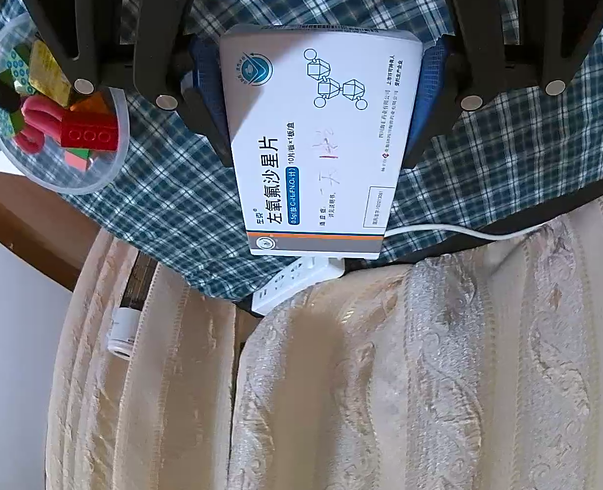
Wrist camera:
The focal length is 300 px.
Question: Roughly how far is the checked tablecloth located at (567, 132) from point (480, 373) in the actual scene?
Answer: I get 279 mm.

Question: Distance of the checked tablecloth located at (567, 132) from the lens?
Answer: 221 mm, roughly.

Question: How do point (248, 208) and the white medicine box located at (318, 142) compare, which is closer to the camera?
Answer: The white medicine box located at (318, 142) is closer.

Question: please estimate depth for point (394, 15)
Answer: Close to 173 mm.

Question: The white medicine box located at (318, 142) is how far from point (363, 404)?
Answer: Just about 371 mm.

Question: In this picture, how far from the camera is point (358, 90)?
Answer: The camera is 86 mm from point (358, 90).

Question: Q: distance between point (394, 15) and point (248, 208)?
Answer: It comes to 188 mm.

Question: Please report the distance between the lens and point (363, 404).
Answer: Looks like 363 mm.

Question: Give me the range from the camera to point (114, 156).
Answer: Looks like 257 mm.

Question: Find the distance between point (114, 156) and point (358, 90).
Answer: About 272 mm, straight-line.

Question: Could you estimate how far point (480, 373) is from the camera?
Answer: Close to 236 mm.

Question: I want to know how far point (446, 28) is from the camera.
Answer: Somewhere near 174 mm.

